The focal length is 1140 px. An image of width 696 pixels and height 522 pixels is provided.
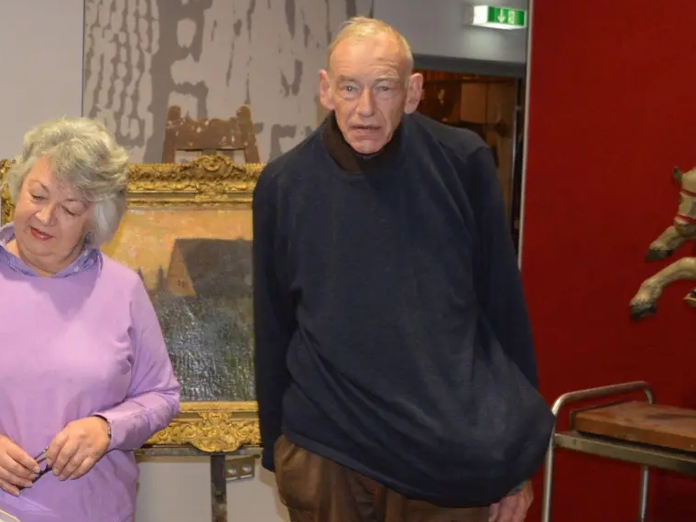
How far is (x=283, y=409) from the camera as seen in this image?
7.57 feet

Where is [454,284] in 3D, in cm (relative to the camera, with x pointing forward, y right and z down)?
(219, 20, 4)

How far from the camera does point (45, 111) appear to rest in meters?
3.76

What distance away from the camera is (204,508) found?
14.2ft

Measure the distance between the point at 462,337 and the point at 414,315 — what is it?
105 millimetres

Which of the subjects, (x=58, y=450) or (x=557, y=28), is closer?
(x=58, y=450)

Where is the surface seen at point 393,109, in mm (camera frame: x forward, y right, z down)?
(2178, 83, -286)

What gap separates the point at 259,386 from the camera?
2.37 m

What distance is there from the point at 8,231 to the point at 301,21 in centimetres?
255

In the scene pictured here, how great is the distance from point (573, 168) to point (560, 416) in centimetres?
85

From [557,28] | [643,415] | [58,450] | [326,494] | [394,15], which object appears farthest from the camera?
[394,15]

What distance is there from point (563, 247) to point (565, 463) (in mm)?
773

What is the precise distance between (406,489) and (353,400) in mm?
187

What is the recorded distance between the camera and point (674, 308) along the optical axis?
376 centimetres

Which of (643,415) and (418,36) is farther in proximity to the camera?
(418,36)

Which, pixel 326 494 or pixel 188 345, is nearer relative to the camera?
pixel 326 494

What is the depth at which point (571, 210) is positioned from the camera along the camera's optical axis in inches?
157

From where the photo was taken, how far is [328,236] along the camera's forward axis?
2.19 m

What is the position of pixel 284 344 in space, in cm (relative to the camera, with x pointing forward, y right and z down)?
(233, -13, 17)

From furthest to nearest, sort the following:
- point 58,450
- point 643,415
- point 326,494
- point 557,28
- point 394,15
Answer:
point 394,15
point 557,28
point 643,415
point 326,494
point 58,450

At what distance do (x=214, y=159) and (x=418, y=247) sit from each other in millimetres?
1565

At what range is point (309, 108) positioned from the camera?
4.51 m

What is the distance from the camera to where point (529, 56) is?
13.3ft
